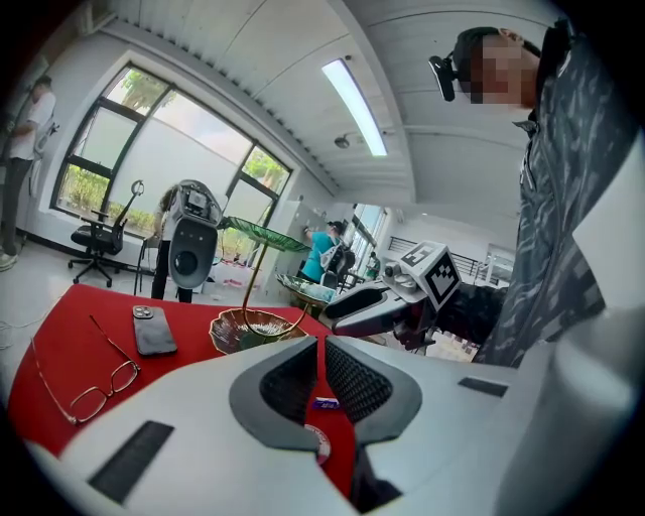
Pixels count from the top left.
**Question:** the spot at pixel column 289, row 295 or the spot at pixel column 373, row 161 nearer to camera
**Answer:** The spot at pixel column 373, row 161 is in front.

**Question:** the spot at pixel column 224, row 241 or the spot at pixel column 400, row 294 nearer to camera
**Answer:** The spot at pixel column 400, row 294 is in front.

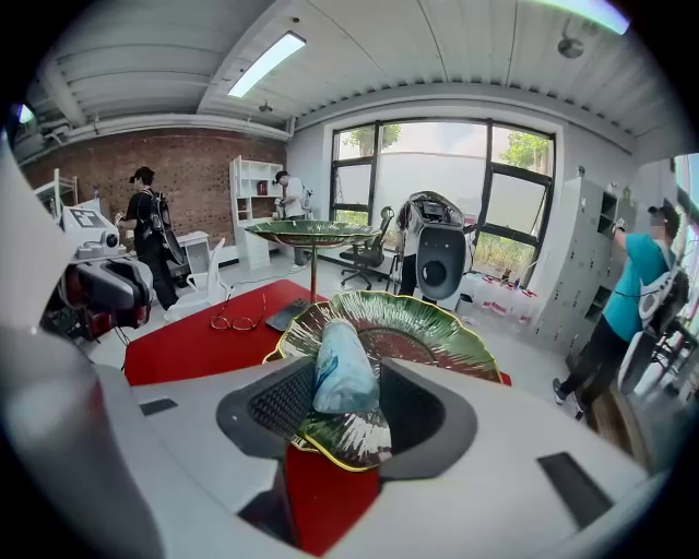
**Question:** the spot at pixel column 271, row 176 or the spot at pixel column 419, row 138 nearer to camera
**Answer:** The spot at pixel column 419, row 138 is in front.

**Question:** the spot at pixel column 300, row 135 or the spot at pixel column 388, row 214 nearer to camera
**Answer:** The spot at pixel column 388, row 214 is in front.

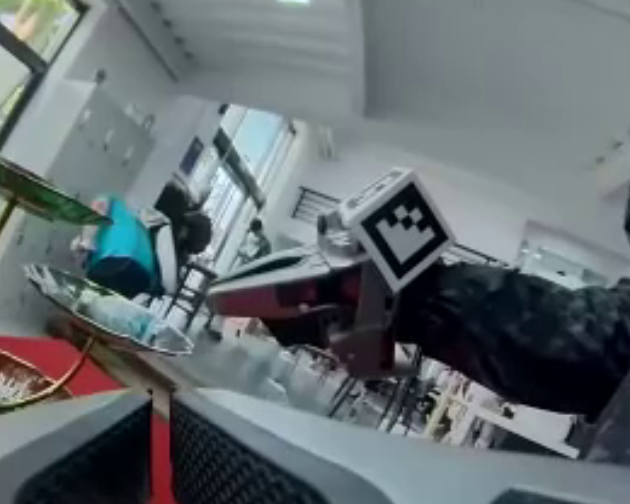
**Question:** the spot at pixel column 117, row 308 or the spot at pixel column 117, row 117 nearer to camera
**Answer:** The spot at pixel column 117, row 308 is in front.

**Question:** the spot at pixel column 93, row 127 or the spot at pixel column 214, row 110 nearer to camera
**Answer:** The spot at pixel column 93, row 127 is in front.

